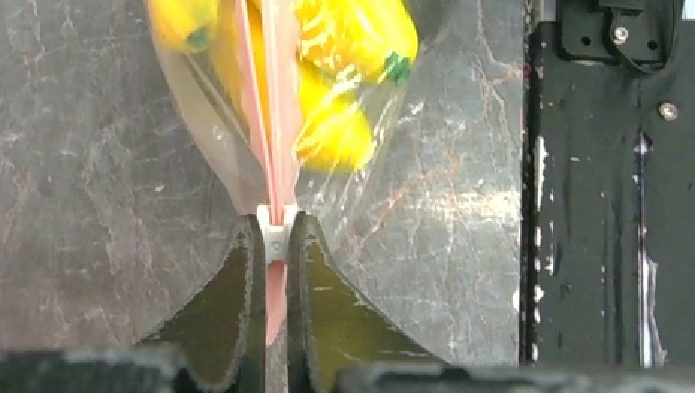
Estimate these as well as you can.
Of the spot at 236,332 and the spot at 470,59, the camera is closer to the spot at 236,332.
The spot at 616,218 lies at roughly 401mm from the camera.
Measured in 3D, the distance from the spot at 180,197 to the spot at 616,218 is 266mm.
